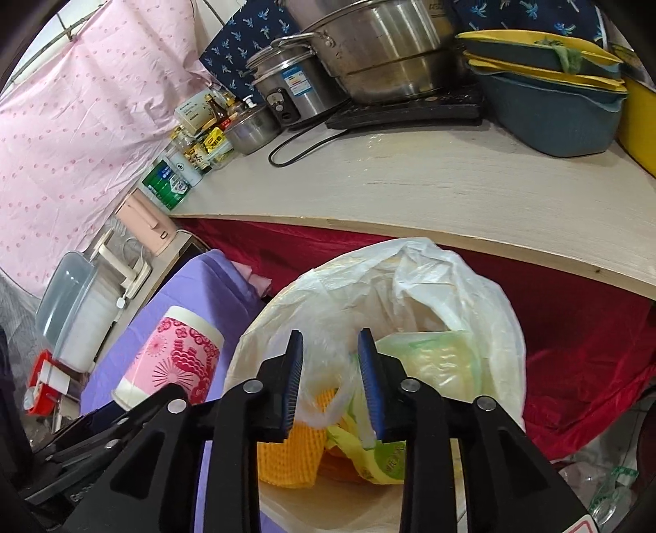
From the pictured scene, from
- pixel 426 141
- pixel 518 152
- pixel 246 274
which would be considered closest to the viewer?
pixel 518 152

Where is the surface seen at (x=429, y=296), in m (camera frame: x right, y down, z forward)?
(0.076, 0.016, 0.183)

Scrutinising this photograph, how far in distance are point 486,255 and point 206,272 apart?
1.518 feet

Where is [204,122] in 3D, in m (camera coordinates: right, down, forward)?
(-0.567, -0.695, 0.899)

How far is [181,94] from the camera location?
31.10 inches

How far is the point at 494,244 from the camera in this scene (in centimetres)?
17.2

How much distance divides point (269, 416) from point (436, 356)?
0.363 ft

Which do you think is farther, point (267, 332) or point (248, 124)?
point (248, 124)

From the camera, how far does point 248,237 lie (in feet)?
2.539

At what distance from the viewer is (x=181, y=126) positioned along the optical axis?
86.8cm

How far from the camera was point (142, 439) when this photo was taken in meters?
0.047

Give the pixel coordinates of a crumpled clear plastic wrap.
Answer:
(328,369)

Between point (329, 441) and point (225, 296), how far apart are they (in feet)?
1.106

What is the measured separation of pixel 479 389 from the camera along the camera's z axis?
11.5 cm

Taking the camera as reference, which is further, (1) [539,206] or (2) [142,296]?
(2) [142,296]

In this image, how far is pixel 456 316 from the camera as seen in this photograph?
0.165 metres

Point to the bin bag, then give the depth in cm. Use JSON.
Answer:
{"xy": [484, 295], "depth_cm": 14.8}

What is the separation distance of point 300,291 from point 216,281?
0.267 m

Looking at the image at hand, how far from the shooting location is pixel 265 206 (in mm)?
388
